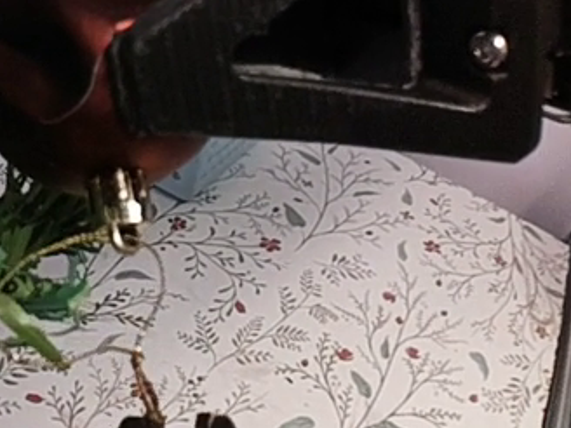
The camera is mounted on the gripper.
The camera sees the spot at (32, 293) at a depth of 84mm.
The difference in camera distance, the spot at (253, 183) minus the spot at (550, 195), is -151mm.
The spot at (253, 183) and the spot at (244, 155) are 45mm apart.
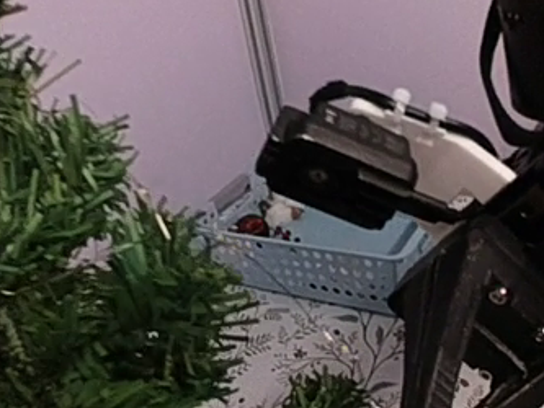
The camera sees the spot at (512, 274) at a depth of 172mm.
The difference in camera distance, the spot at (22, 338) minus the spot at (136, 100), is -601mm.
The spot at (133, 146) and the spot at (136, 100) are 64mm apart.
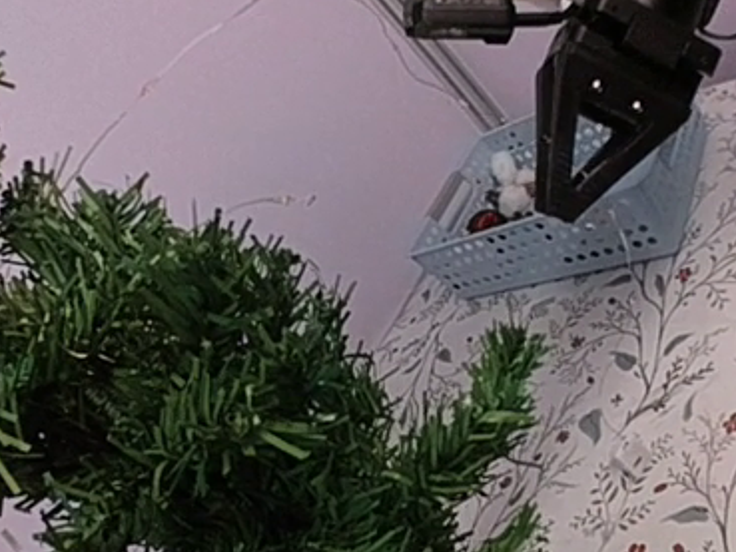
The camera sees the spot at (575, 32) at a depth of 292mm.
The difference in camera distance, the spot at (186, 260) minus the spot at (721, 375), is -233mm.
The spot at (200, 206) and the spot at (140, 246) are 521mm apart.
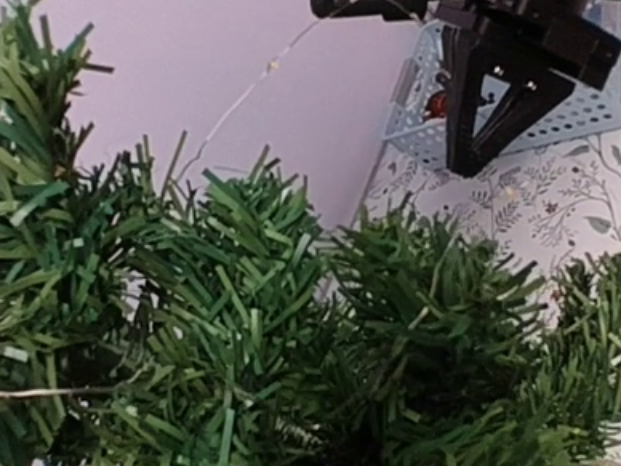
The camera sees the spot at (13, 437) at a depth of 86mm.
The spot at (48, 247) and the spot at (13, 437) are 38mm apart.
